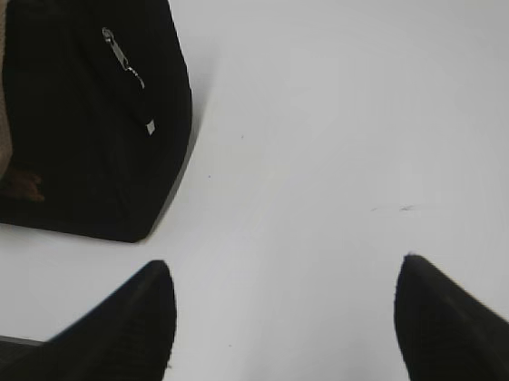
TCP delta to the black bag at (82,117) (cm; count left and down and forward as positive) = [+12.9, -0.3, +18.9]
